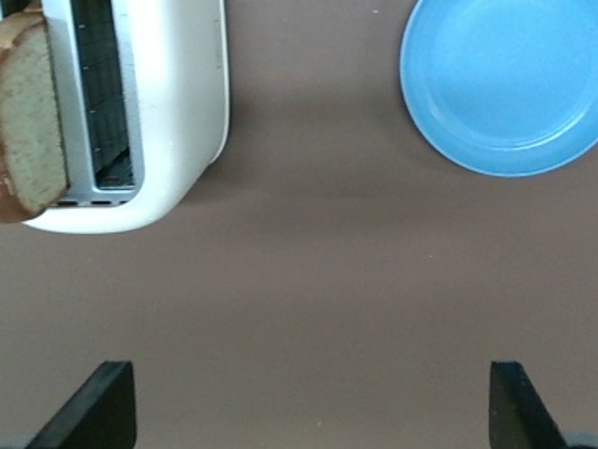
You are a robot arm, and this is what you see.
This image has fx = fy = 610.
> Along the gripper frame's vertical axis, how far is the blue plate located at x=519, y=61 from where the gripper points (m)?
The gripper should go 0.10 m up.
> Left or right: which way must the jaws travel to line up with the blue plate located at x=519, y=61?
Easy: right.
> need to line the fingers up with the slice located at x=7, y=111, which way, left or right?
The answer is left.
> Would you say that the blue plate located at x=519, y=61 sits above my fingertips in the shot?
Yes.
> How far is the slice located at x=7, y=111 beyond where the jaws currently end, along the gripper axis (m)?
Still 0.15 m.
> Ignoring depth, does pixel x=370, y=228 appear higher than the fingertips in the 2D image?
Yes.
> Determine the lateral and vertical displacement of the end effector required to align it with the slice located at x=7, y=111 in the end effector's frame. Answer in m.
Go 0.17 m left and 0.07 m up.
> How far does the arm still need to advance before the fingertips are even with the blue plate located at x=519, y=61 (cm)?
About 36 cm.
